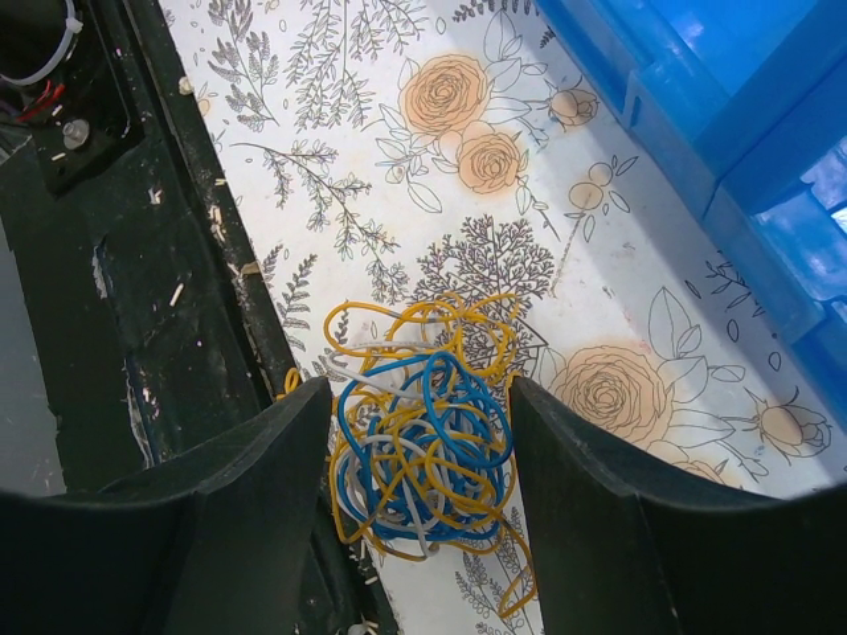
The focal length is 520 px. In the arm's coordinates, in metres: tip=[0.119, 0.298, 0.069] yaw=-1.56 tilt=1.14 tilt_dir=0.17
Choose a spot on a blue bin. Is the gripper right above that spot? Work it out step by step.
Blue bin: pixel (692, 66)
Where the gripper would land: (455, 401)
Offset right in the image ≈ 0.080 m
Offset up in the image ≈ 0.085 m
Image right, in the arm's axes = (cos(yaw), sin(yaw)) = (cos(-1.56), sin(-1.56)) = (0.011, -1.000)
Image up, in the arm's axes = (-sin(yaw), cos(yaw)) = (1.000, 0.011)
Move = offset right × image right + offset up × image up = 0.080 × (0.011, -1.000) + 0.085 × (1.000, 0.011) = (0.086, -0.079) m
Target = tip + move = (0.119, 0.298) + (0.086, -0.079) = (0.205, 0.219) m
Distance to move = √(0.086² + (-0.079)²) = 0.117 m
Lined up (within 0.02 m)? 0.117 ≥ 0.02, so no
